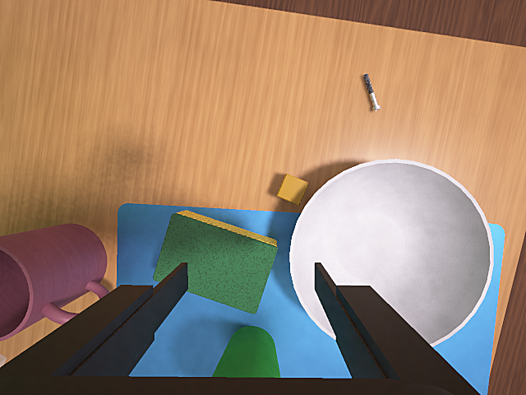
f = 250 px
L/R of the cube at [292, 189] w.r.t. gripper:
right
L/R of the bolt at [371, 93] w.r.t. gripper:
right
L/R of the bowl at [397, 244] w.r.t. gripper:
right
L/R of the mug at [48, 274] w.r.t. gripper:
left
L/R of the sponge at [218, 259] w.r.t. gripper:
left
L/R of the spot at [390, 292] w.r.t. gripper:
right
